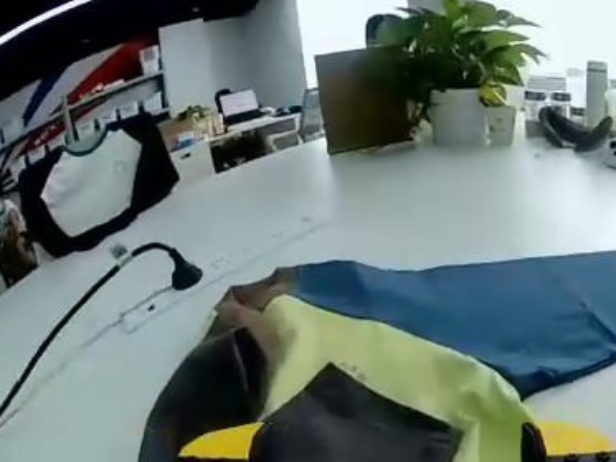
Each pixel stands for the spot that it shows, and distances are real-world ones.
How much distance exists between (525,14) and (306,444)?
2563 mm

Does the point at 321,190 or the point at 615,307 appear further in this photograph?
the point at 321,190

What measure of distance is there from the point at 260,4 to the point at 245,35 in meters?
0.629

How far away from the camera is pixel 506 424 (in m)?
0.121

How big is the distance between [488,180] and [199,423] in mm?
471

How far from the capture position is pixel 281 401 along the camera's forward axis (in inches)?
6.96

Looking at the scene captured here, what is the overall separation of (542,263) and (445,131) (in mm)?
555

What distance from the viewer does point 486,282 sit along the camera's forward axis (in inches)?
9.33

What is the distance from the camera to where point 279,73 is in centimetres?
434.7

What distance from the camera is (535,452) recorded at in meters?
0.064

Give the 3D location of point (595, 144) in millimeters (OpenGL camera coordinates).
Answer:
(553, 200, -502)

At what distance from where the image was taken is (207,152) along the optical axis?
2.667 m

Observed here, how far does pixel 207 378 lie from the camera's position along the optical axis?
0.577 feet

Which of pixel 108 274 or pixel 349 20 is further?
pixel 349 20

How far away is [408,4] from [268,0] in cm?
257.4

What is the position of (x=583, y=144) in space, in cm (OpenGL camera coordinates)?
(54.1, 20.2, -52.6)

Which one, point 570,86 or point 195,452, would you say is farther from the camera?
point 570,86

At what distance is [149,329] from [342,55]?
2.295ft

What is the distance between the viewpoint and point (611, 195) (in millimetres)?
334

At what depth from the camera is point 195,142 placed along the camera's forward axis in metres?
2.625

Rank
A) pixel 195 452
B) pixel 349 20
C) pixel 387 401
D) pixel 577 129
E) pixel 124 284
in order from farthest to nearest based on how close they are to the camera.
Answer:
pixel 349 20 > pixel 577 129 > pixel 124 284 > pixel 387 401 > pixel 195 452

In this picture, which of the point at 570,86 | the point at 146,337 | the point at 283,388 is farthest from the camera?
the point at 570,86

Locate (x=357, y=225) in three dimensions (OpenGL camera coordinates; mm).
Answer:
(57, 7, -400)
